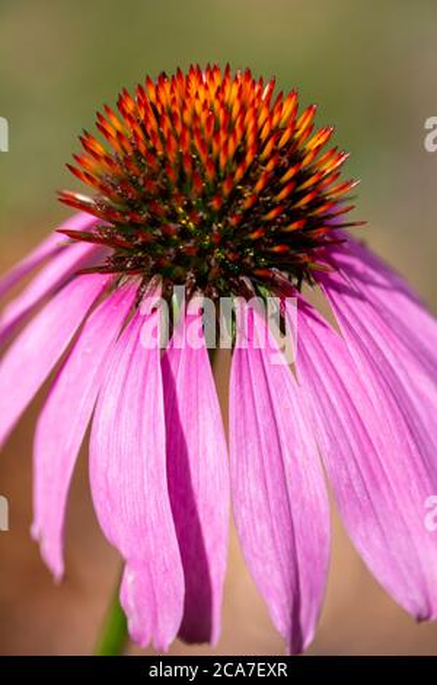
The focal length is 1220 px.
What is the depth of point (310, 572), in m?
0.12
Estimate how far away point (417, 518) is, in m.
0.13
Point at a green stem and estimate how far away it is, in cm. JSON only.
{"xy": [112, 630], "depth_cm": 14.2}
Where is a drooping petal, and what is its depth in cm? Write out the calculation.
Position in the image: (277, 490)
Edges: (242, 306), (300, 650)
Apparent span = √((300 − 242)² + (650 − 306)²) = 349 px
True span ≈ 3.6 cm
Depth = focal length × true span ÷ apparent span = 1220 × 3.6 ÷ 349 = 12.6 cm
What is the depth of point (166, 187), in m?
0.14
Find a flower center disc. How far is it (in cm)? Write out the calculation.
Position in the image: (211, 182)
Edges: (72, 171), (343, 197)
Apparent span = √((343 − 72)² + (197 − 171)²) = 272 px
True span ≈ 3.2 cm
Depth = focal length × true span ÷ apparent span = 1220 × 3.2 ÷ 272 = 14.4 cm
